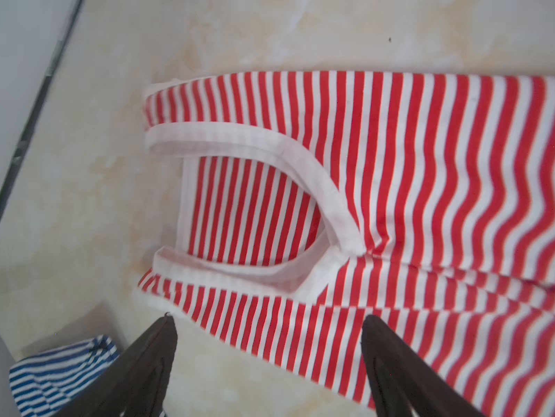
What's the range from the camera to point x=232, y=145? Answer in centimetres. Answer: About 16.6 centimetres
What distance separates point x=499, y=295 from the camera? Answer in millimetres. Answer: About 134 millimetres
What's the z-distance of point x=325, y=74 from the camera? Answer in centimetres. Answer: About 14.0 centimetres
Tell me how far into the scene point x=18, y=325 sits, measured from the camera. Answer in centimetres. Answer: About 30.8 centimetres
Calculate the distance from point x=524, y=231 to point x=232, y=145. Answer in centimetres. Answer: About 17.1 centimetres
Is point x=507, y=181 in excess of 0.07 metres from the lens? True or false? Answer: True
